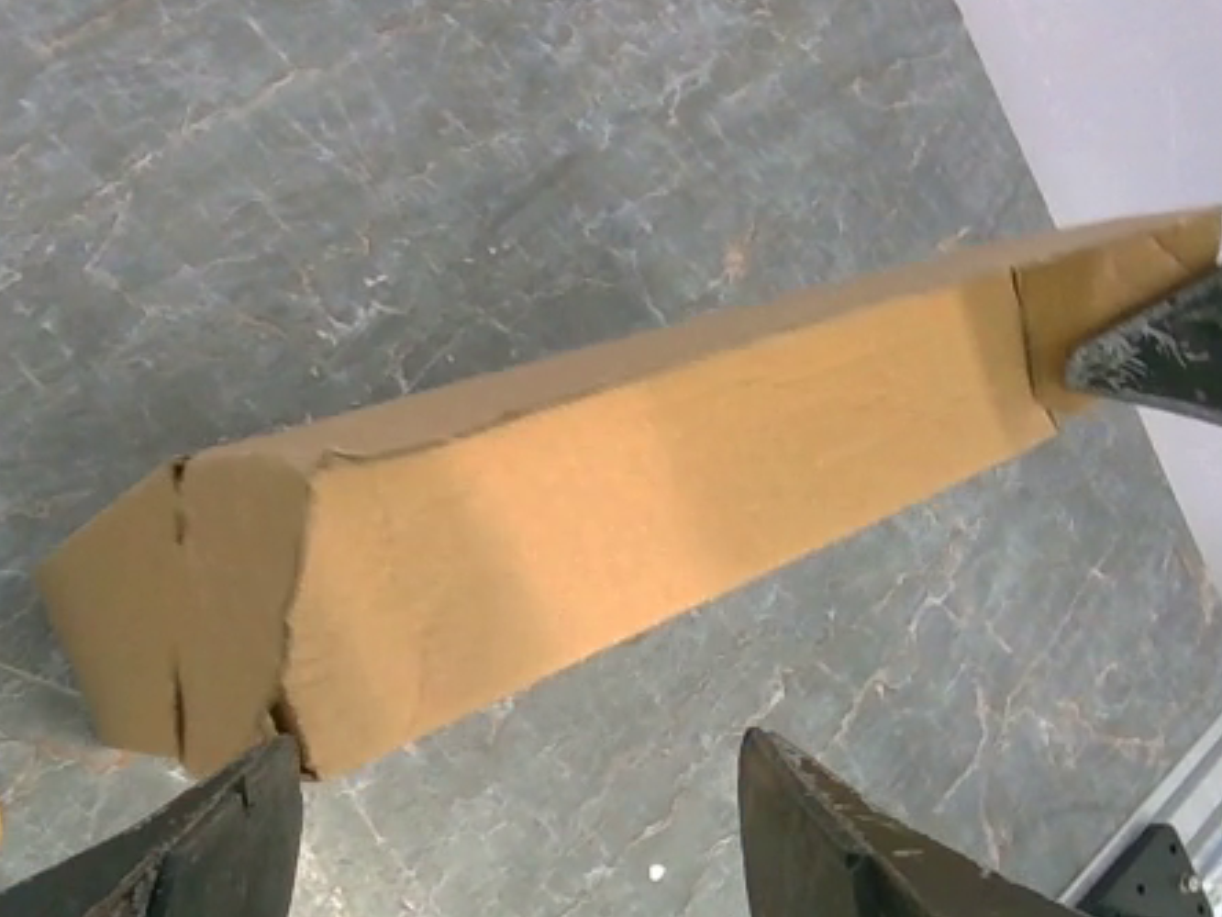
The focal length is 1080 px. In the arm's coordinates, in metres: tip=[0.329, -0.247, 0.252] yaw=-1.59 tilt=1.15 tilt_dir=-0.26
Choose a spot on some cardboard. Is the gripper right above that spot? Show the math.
Cardboard: pixel (364, 574)
Spot straight below the gripper: (371, 785)
Error right in the picture: about -0.007 m
Error up in the picture: about 0.037 m
Picture right, in the arm's axes = (cos(yaw), sin(yaw)) = (cos(-1.59), sin(-1.59)) = (-0.019, -1.000)
Picture up, in the arm's axes = (-sin(yaw), cos(yaw)) = (1.000, -0.019)
Move = error right * picture right + error up * picture up = -0.007 * (-0.019, -1.000) + 0.037 * (1.000, -0.019) = (0.037, 0.006) m
Target = tip + move = (0.329, -0.247) + (0.037, 0.006) = (0.366, -0.241) m
Distance to move = sqrt(0.037^2 + 0.006^2) = 0.037 m
Lined up (within 0.02 m)? 0.037 >= 0.02, so no
